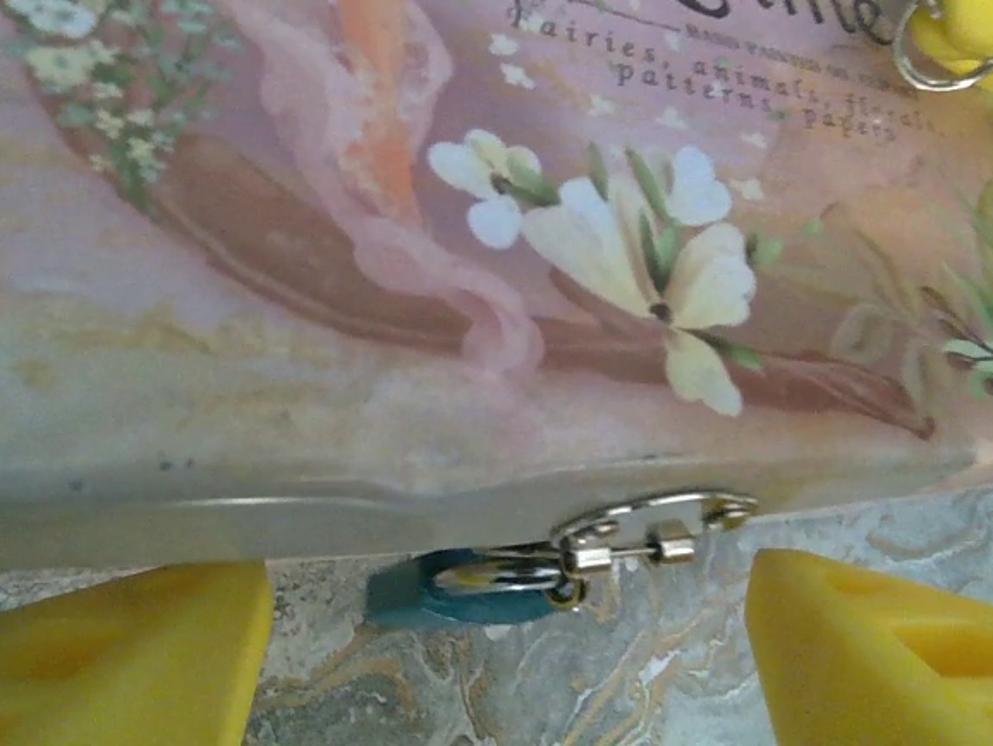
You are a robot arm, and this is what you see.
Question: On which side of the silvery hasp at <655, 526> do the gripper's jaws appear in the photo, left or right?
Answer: Left.

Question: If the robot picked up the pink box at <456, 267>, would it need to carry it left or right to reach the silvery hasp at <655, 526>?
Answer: Right.

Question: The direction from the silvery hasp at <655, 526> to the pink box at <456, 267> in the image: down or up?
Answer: Up.

